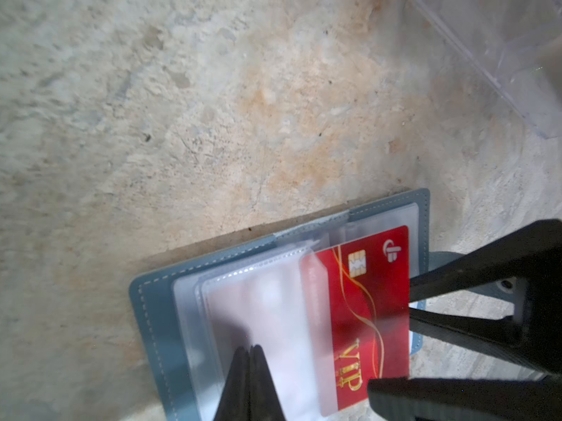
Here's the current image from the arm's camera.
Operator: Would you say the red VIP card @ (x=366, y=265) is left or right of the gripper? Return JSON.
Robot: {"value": "right"}
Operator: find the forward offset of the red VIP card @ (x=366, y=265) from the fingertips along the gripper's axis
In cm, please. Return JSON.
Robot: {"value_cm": 2.5}
